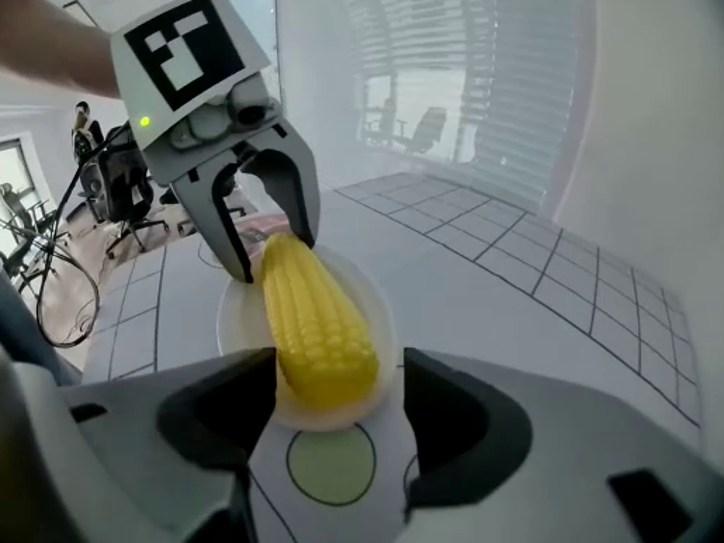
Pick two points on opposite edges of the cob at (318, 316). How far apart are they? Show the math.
Physical size: about 4.2 cm
Edge pixels: (272, 330), (353, 306)
Size in pixels = sqrt((353 - 272)^2 + (330 - 306)^2) = 84 px
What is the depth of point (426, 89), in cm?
36.6
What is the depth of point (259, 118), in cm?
12.1
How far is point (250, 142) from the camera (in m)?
0.138
